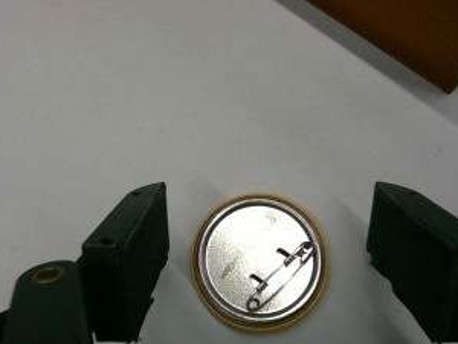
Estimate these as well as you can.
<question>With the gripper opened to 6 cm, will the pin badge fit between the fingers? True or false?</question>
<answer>true</answer>
